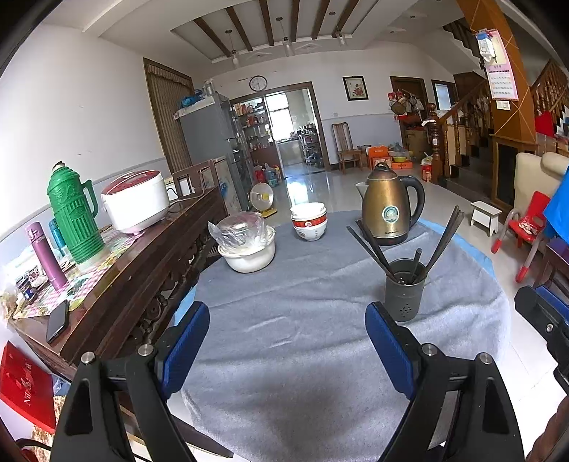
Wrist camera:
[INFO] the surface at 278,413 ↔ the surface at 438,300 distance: 0.38 m
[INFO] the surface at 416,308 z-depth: 0.35 m
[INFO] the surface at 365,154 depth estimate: 4.19 m
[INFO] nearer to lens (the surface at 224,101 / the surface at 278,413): the surface at 278,413
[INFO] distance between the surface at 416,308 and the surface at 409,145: 4.90 m
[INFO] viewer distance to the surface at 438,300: 0.37 m
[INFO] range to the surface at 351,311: 0.43 m
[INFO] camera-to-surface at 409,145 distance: 4.05 m
